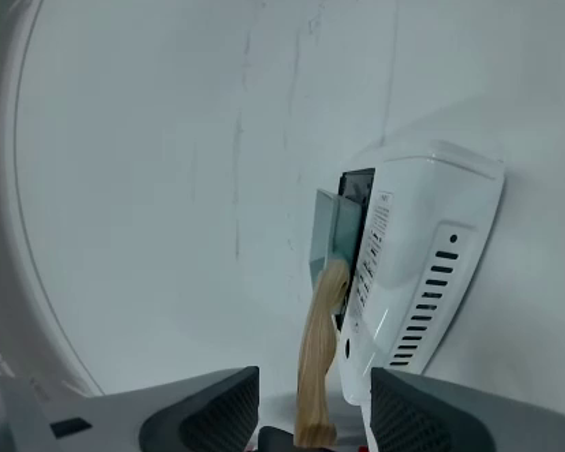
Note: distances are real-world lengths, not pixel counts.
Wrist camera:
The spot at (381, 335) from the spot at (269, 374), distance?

0.668m

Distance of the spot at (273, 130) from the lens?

0.443m

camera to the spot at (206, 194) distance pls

0.495m

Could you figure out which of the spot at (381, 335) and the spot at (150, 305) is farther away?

the spot at (150, 305)

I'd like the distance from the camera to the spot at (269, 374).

0.627m

